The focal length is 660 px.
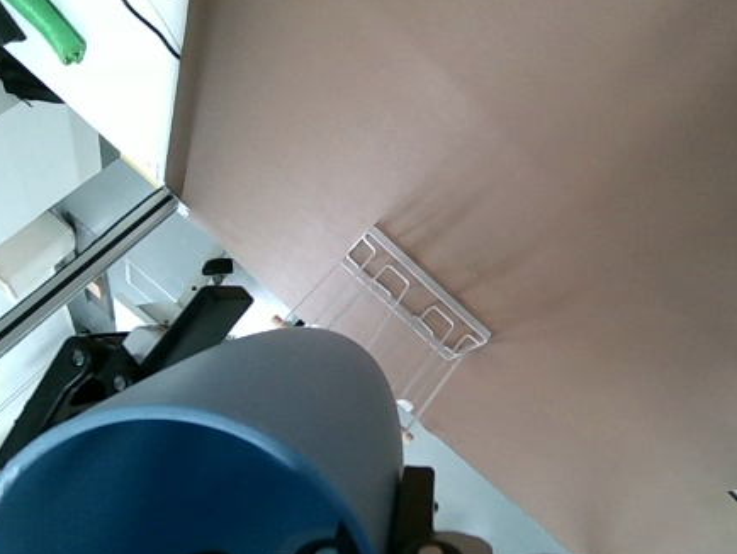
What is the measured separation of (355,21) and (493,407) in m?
0.67

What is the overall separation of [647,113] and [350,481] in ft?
1.58

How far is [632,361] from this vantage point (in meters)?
0.75

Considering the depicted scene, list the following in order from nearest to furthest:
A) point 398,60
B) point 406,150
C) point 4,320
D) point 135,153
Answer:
point 398,60, point 406,150, point 4,320, point 135,153

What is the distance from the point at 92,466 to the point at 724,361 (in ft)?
2.17

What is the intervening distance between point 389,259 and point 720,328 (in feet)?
1.51

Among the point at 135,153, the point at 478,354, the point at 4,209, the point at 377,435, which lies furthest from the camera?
the point at 4,209

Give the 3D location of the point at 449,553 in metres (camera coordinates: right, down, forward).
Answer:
(0.015, 0.050, 0.118)

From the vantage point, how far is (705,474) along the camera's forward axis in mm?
819

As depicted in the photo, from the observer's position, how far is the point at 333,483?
0.378ft

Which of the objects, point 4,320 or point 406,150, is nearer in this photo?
point 406,150

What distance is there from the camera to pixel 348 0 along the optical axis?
64.2 centimetres

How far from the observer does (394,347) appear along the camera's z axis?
1.15 m

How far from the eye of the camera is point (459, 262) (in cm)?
84.1

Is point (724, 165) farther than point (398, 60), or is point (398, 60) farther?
point (398, 60)

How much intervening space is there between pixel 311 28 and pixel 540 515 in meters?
1.03

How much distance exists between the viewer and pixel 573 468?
1050 mm

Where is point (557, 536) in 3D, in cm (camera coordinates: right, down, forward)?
(38.9, 53.2, 131.9)

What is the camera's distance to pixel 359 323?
1179 millimetres

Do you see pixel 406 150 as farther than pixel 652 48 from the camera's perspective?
Yes

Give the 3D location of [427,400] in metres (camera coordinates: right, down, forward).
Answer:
(0.108, 0.224, 1.196)

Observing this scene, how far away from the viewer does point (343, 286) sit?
3.622 feet

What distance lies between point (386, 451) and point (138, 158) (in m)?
1.24
